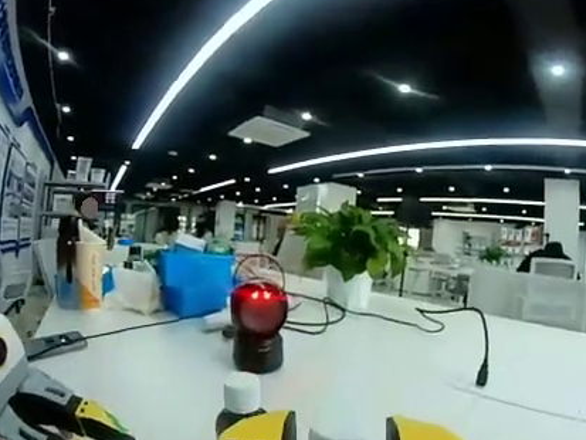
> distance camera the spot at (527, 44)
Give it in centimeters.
171.2 cm
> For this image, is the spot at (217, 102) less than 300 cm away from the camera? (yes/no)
No
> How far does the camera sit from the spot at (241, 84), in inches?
137.4 in
